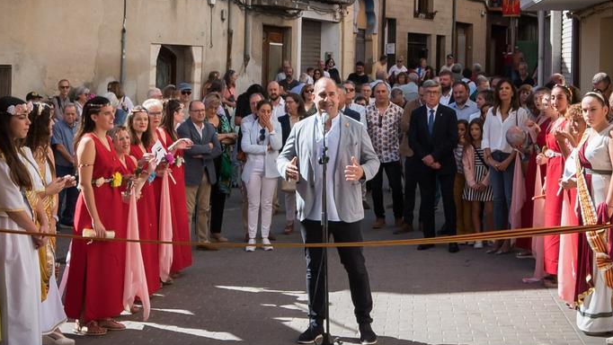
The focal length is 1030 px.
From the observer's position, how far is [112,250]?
840cm

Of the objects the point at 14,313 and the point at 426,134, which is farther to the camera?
the point at 426,134

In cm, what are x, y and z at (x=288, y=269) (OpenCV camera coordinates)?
(-20, 106, 1127)

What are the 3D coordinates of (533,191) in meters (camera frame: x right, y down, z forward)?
(2.51, 0.21, 11.37)

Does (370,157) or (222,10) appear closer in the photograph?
(370,157)

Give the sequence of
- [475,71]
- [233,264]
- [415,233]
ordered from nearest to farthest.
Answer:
1. [233,264]
2. [415,233]
3. [475,71]

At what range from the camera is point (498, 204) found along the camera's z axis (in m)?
12.1

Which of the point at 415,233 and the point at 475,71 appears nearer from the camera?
the point at 415,233

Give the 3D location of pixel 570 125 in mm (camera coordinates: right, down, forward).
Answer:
(2341, -419, 9129)

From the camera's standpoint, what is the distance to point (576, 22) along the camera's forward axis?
63.5ft

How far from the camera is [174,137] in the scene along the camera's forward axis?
36.4 feet

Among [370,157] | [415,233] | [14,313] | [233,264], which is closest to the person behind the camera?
[14,313]

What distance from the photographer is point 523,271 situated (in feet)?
36.3

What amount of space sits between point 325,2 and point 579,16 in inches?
543

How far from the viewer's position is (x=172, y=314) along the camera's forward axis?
29.9ft

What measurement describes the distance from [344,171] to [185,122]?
15.3 feet

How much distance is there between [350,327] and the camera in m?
8.53

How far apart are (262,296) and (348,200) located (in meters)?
2.27

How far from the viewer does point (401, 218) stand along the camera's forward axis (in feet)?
46.4

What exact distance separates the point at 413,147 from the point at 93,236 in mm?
5813

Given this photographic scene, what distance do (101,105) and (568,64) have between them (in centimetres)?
1364

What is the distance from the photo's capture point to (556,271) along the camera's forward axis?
10063 millimetres

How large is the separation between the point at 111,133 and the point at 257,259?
9.40 ft
